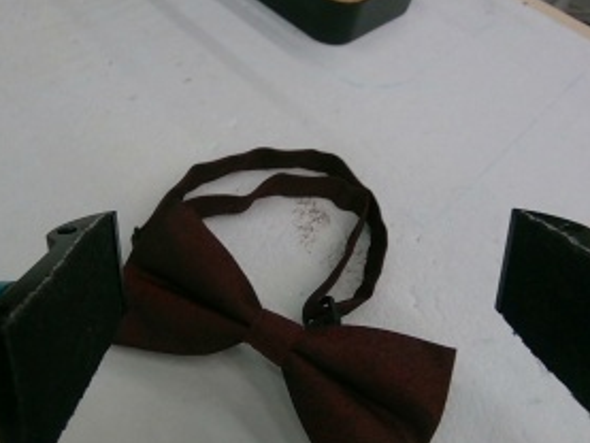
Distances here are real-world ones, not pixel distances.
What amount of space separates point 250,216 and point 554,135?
0.20 metres

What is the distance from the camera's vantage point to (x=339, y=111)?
264mm

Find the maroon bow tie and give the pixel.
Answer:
[280, 335]

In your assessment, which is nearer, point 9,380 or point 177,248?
point 9,380

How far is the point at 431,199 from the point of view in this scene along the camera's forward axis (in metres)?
0.24

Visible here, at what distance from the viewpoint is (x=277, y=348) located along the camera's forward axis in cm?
15.7

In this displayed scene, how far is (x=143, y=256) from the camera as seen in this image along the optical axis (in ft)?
0.54

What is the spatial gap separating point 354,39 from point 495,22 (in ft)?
0.41

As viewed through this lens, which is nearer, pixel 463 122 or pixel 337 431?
pixel 337 431

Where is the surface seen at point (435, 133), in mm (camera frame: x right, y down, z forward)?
(79, -50, 268)

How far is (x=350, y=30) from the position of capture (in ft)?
0.96

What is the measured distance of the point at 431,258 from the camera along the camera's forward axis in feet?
0.71

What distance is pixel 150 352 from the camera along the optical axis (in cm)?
16.8

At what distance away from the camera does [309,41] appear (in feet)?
0.98

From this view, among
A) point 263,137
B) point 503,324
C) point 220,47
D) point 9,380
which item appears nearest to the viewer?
point 9,380

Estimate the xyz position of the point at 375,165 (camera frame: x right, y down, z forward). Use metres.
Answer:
(0.042, -0.029, 0.245)

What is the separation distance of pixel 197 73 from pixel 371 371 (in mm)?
190

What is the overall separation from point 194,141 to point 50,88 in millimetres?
84
